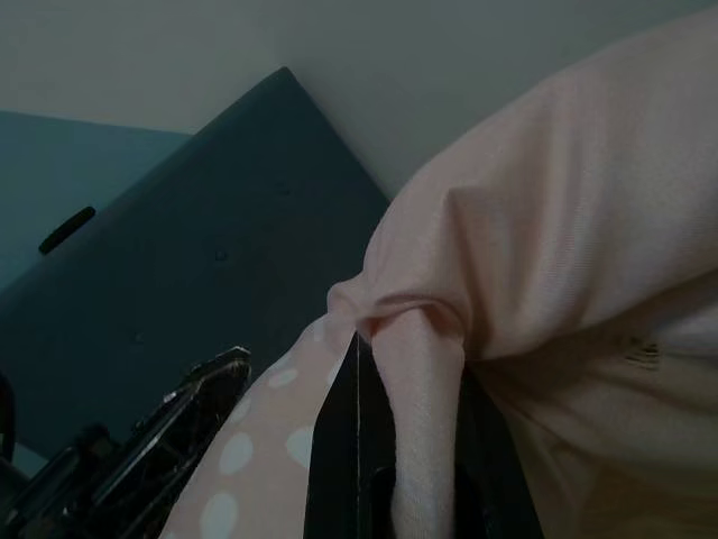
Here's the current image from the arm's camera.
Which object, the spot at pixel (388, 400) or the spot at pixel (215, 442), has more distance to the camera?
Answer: The spot at pixel (215, 442).
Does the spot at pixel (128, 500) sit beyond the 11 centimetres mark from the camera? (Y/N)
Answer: Y.
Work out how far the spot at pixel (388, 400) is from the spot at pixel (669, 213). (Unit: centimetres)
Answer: 5.5 centimetres.
